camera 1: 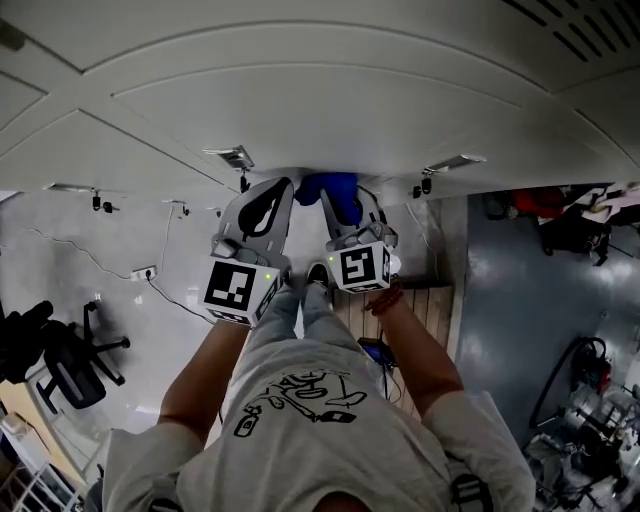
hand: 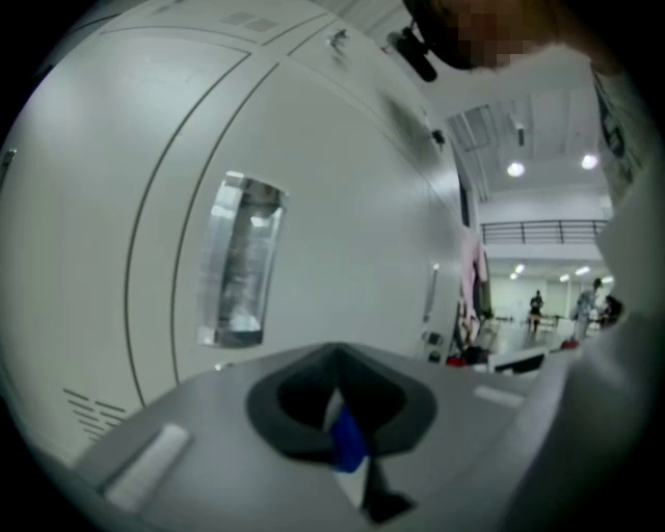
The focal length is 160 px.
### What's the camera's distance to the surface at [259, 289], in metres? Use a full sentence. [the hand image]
The depth at the surface at [259, 289] is 0.095 m.

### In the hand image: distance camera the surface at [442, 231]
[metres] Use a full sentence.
In camera coordinates, the surface at [442, 231] has a depth of 0.287 m.

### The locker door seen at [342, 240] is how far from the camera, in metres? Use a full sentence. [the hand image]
Measured from the camera, the locker door seen at [342, 240] is 0.133 m away.

